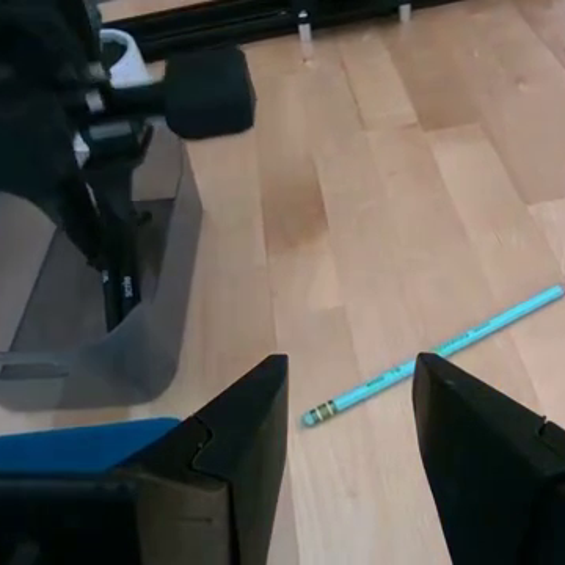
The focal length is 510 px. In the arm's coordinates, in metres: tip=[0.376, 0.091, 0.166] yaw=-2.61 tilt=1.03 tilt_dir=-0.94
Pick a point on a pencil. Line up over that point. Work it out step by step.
Pencil: at (524, 308)
Spot straight below the gripper: (386, 551)
Error right in the image ≈ 0.096 m
Error up in the image ≈ 0.130 m
Image right, in the arm's axes = (cos(yaw), sin(yaw)) = (cos(-2.61), sin(-2.61)) = (-0.862, -0.507)
Image up, in the arm's axes = (-sin(yaw), cos(yaw)) = (0.507, -0.862)
Move = error right · image right + error up · image up = 0.096 · (-0.862, -0.507) + 0.130 · (0.507, -0.862) = (-0.017, -0.161) m
Goal = tip + move = (0.376, 0.091) + (-0.017, -0.161) = (0.359, -0.070) m
Distance to move = √((-0.017)² + (-0.161)²) = 0.162 m
Lined up already (within 0.02 m)? 0.162 ≥ 0.02, so no
